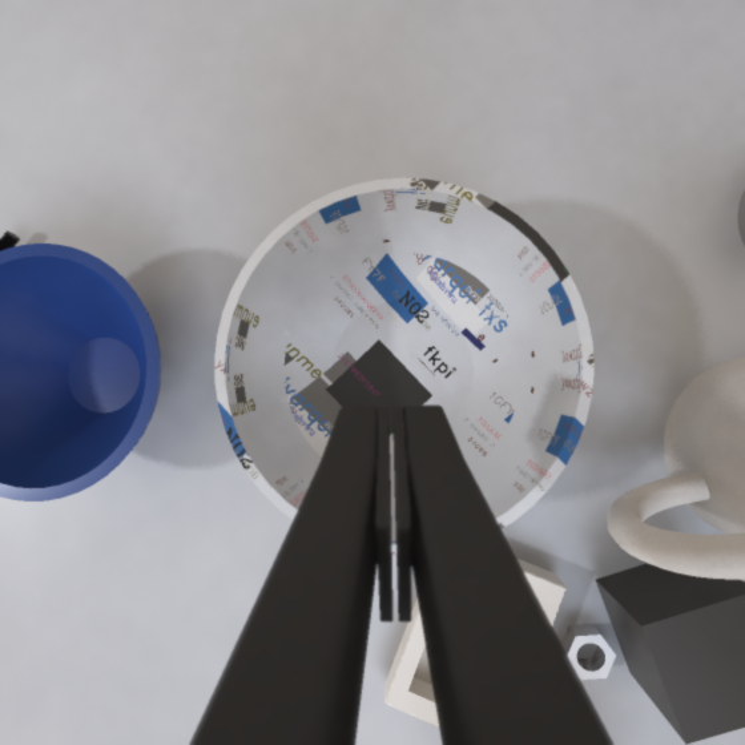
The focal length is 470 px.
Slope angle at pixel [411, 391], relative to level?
0°
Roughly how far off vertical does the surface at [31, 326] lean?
37°
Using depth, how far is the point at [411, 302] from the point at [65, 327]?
6 inches
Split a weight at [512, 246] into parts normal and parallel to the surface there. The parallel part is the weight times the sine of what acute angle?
83°
